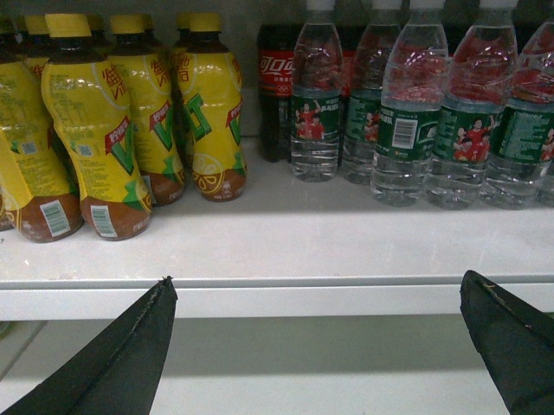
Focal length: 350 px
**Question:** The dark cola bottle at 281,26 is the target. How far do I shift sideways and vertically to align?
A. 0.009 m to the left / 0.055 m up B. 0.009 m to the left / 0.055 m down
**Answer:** A

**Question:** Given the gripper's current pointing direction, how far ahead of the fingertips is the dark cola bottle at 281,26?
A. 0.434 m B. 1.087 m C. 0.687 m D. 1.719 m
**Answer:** A

